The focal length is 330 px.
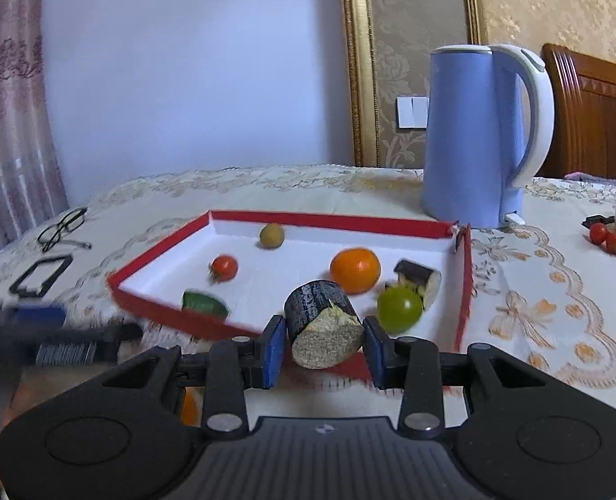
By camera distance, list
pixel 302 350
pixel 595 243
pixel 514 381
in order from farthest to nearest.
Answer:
pixel 595 243, pixel 302 350, pixel 514 381

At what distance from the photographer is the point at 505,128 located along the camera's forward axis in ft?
1.08

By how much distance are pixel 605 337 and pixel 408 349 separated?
233 mm

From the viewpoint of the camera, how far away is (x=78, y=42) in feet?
2.97

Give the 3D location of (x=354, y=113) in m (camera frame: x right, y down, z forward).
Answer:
(0.126, -0.375, 0.869)

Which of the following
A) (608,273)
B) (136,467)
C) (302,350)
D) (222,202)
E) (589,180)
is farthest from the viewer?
(589,180)

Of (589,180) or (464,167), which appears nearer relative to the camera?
(464,167)

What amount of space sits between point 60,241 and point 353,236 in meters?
0.53

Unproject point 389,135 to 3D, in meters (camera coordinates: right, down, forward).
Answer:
(0.228, -0.325, 0.894)

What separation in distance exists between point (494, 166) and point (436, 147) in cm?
8.0

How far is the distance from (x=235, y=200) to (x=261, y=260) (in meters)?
0.24

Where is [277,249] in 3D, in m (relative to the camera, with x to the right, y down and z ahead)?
(-0.035, -0.001, 0.385)

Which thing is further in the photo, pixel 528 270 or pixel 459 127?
pixel 459 127

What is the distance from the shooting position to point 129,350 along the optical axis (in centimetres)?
24.9

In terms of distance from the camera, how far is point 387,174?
0.63 m

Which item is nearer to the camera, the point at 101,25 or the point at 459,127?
the point at 459,127

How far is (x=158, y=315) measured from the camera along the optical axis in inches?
10.60

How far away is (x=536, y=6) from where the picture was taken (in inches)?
26.29

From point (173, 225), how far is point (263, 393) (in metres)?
0.37

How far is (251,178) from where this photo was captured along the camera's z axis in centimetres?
69.9

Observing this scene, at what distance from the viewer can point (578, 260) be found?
28.7 centimetres

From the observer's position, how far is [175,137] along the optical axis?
1.06m

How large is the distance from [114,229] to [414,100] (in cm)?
80.0
